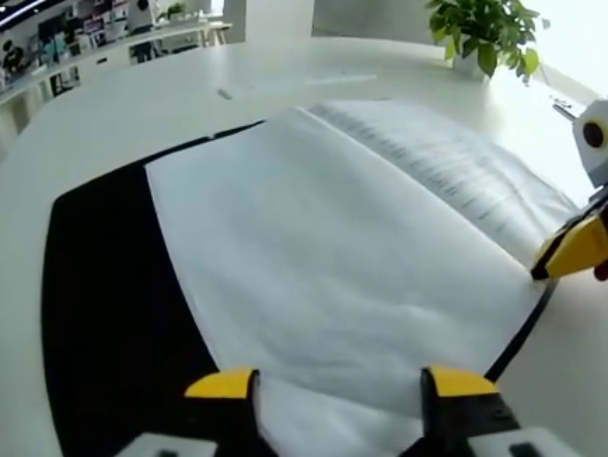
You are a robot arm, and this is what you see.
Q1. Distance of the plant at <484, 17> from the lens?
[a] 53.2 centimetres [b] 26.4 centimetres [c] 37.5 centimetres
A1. a

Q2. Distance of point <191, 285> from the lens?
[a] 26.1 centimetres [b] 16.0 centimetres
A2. b

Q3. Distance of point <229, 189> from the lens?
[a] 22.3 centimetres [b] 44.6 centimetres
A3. a

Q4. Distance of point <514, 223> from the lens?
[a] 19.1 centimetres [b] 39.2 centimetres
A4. a

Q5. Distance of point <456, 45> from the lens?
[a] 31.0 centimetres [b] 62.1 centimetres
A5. b

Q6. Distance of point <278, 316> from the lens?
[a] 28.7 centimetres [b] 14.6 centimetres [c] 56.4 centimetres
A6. b

